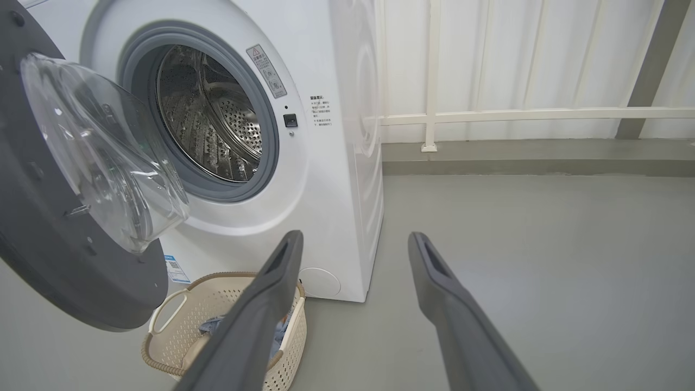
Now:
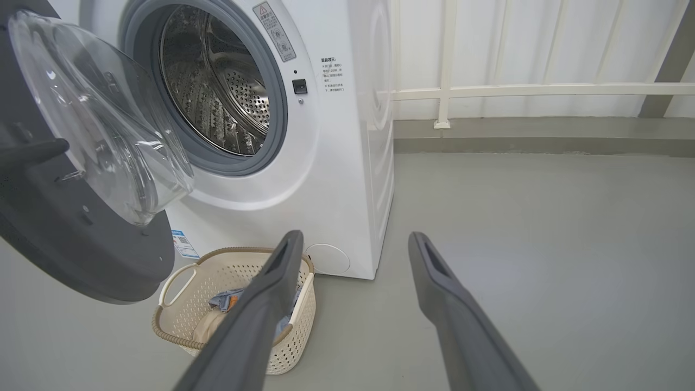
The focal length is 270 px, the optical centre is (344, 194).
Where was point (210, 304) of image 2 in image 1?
[201, 330]
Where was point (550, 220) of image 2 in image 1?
[535, 240]
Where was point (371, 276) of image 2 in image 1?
[362, 298]
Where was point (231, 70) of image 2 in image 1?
[225, 99]
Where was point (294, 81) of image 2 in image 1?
[285, 116]
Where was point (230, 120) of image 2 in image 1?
[223, 146]
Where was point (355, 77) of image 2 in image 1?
[342, 111]
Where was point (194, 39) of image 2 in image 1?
[190, 72]
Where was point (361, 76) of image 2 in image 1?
[348, 110]
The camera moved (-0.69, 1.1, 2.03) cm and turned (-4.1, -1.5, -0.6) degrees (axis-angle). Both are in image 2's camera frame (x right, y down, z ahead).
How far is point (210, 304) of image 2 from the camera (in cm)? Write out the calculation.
In image 1: (201, 330)
Lens distortion: small
With the camera's turn undone = (201, 330) rotated by (4.1, 1.5, 0.6) degrees = (213, 304)
Shift in x = 213 - 210 = 3 px, too small to triangulate
Depth ~ 57.7 cm
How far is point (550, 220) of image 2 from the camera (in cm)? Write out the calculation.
In image 1: (535, 240)
Lens distortion: small
With the camera's turn undone = (535, 240) rotated by (4.1, 1.5, 0.6) degrees = (543, 223)
Shift in x = 543 - 550 = -7 px, too small to triangulate
Depth ~ 72.1 cm
